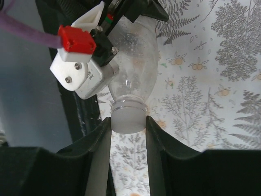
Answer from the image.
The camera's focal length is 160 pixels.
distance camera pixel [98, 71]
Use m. 0.121 meters
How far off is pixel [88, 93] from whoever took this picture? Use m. 0.138 meters
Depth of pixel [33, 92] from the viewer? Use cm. 49.4 centimeters
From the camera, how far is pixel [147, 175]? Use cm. 39.1 centimeters
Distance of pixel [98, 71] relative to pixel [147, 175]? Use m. 0.346 meters
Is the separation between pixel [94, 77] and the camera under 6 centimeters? no
